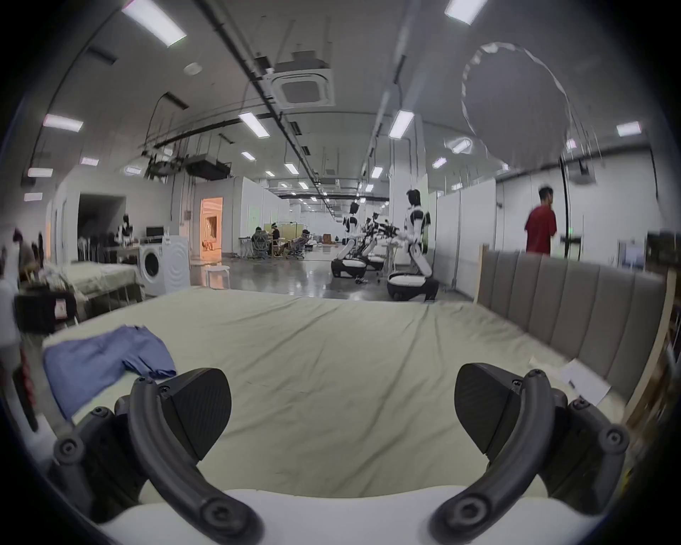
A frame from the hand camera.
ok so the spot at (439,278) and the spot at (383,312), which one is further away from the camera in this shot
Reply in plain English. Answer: Looks like the spot at (439,278).
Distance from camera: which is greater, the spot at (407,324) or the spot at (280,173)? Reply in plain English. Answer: The more distant is the spot at (280,173).
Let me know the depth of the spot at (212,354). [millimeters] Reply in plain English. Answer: Its depth is about 480 mm.
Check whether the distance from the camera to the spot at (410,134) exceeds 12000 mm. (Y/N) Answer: N
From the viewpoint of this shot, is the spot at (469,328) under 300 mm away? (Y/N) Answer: N
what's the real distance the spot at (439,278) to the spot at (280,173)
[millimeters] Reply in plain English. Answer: approx 7683 mm
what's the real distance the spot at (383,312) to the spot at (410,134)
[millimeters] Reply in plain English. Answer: Looks like 6936 mm.
